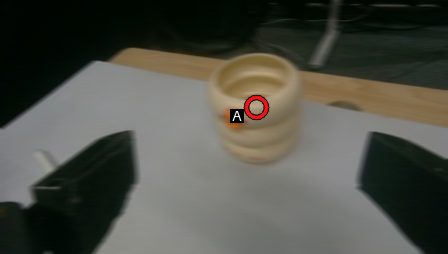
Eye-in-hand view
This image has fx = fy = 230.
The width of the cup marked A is 9.1 centimeters.
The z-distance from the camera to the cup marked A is 21.5 centimeters.
